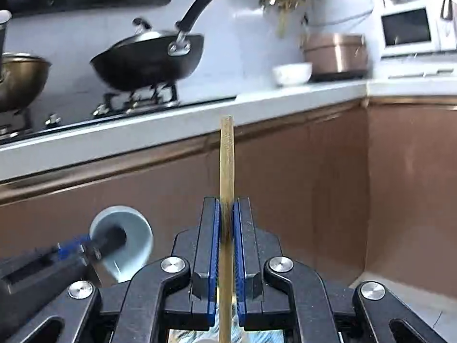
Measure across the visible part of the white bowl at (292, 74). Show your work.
Physical size: about 17.2 cm
Edge pixels: (272, 77), (311, 73)
Size in pixels = sqrt((311 - 272)^2 + (77 - 73)^2) = 39 px
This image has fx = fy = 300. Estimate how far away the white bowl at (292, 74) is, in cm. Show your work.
Depth = focal length * physical size / size in pixels = 300 * 17.2 / 39 = 132.3 cm
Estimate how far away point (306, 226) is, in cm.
73.6
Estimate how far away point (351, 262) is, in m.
0.914
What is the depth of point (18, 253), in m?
0.350
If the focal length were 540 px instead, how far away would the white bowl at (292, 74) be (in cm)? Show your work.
Depth = focal length * physical size / size in pixels = 540 * 17.2 / 39 = 238.2 cm
